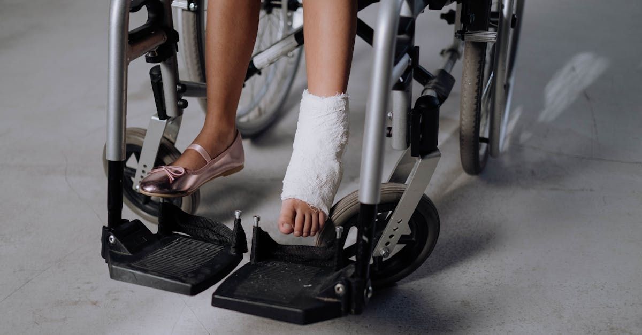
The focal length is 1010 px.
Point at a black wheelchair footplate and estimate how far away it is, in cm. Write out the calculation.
Location: (173, 251)
Opposite edges: (101, 252), (246, 249)
Size in pixels = sqrt((246 - 101)^2 + (252 - 249)^2) = 145 px
Real size ≈ 19.0 cm
Distance from the camera = focal length * real size / size in pixels = 1010 * 19.0 / 145 = 132.3 cm
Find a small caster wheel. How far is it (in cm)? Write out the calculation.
Location: (405, 244)
Opposite edges: (326, 223), (435, 243)
Size in pixels = sqrt((435 - 326)^2 + (243 - 223)^2) = 111 px
Real size ≈ 16.0 cm
Distance from the camera = focal length * real size / size in pixels = 1010 * 16.0 / 111 = 145.6 cm
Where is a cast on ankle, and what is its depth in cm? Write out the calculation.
Location: (317, 152)
Opposite edges: (308, 204), (327, 98)
Size in pixels = sqrt((327 - 308)^2 + (204 - 98)^2) = 108 px
Real size ≈ 14.3 cm
Distance from the camera = focal length * real size / size in pixels = 1010 * 14.3 / 108 = 133.7 cm
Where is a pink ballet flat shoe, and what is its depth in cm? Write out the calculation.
Location: (196, 178)
Opposite edges: (140, 192), (243, 153)
Size in pixels = sqrt((243 - 140)^2 + (192 - 153)^2) = 110 px
Real size ≈ 15.4 cm
Distance from the camera = focal length * real size / size in pixels = 1010 * 15.4 / 110 = 141.4 cm
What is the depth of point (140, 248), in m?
1.323
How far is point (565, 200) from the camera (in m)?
1.744
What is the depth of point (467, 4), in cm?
151.3
